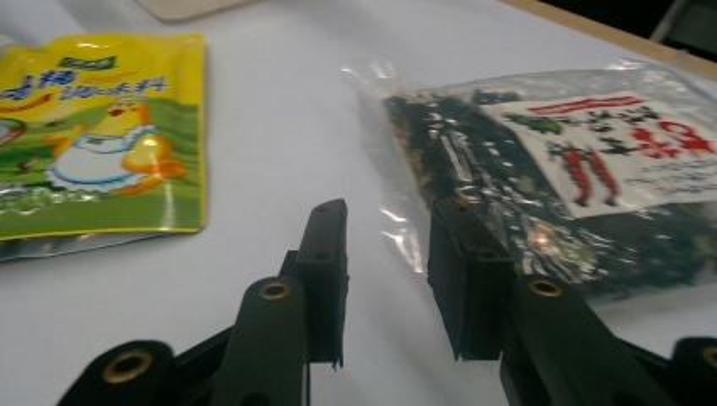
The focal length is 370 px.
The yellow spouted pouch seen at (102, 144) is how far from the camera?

The depth is 0.190 metres.

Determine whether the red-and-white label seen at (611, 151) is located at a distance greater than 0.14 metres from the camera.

yes

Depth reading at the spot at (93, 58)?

Estimated at 0.258 metres.

